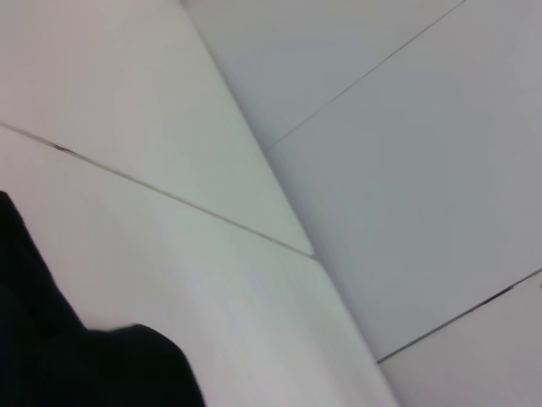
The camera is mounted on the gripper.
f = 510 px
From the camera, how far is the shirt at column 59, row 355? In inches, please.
around 9.1 inches
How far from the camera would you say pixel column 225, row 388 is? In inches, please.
around 13.6 inches
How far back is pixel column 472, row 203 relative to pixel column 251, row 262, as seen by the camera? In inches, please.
around 6.7 inches
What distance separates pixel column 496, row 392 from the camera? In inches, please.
around 24.7 inches
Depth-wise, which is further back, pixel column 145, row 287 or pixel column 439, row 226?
pixel column 439, row 226
